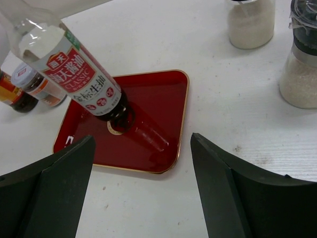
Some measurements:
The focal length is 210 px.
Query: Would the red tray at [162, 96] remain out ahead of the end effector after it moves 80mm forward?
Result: yes
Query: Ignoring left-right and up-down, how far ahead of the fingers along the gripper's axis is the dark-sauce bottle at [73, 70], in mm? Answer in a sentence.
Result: In the gripper's forward direction, the gap from the tips to the dark-sauce bottle at [73, 70] measures 121mm.
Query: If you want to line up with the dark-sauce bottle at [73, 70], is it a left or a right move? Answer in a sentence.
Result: In this image, the dark-sauce bottle at [73, 70] sits on the gripper's left.
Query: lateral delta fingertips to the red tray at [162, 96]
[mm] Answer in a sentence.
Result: The sideways correction needed to align the end effector with the red tray at [162, 96] is 27mm right.
